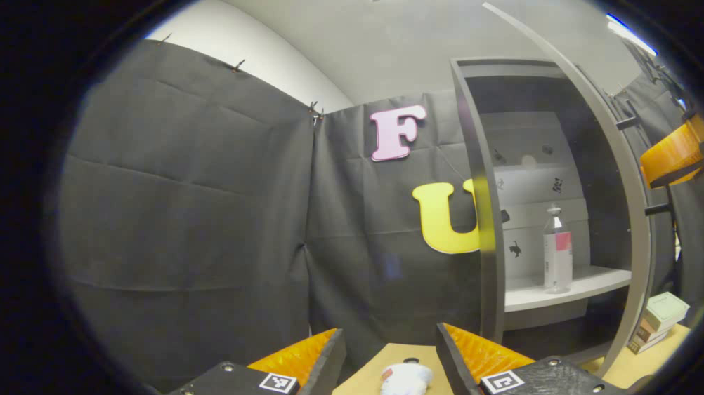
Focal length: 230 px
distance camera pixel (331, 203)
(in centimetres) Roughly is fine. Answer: 106 centimetres
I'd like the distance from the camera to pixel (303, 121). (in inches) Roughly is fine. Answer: 50 inches
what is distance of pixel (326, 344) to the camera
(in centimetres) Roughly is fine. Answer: 11 centimetres
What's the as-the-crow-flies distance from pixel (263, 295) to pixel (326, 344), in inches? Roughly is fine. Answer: 31 inches
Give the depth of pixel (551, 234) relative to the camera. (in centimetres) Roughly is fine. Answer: 31 centimetres
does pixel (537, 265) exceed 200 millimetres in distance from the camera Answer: Yep
